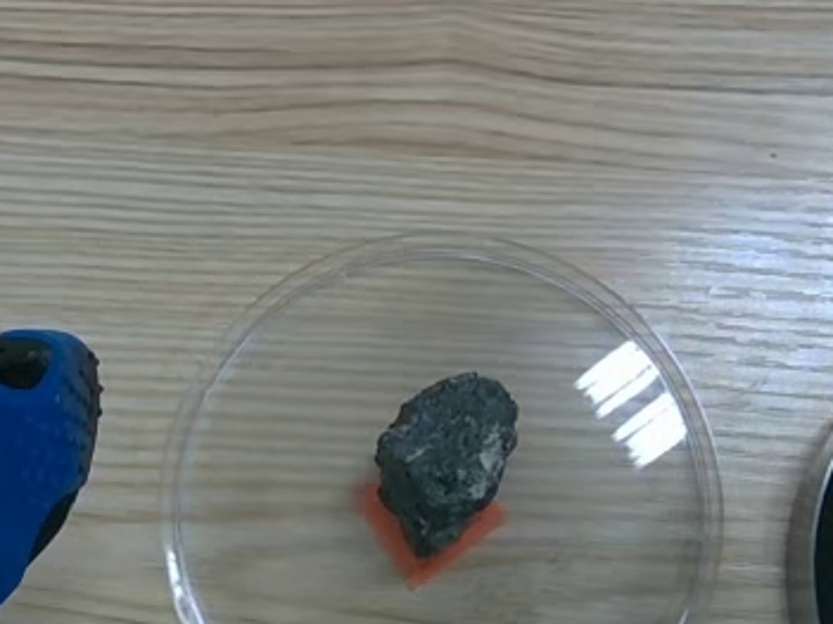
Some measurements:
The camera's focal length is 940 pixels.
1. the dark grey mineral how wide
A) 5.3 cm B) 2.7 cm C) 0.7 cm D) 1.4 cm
B) 2.7 cm
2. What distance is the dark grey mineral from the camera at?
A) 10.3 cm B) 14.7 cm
B) 14.7 cm
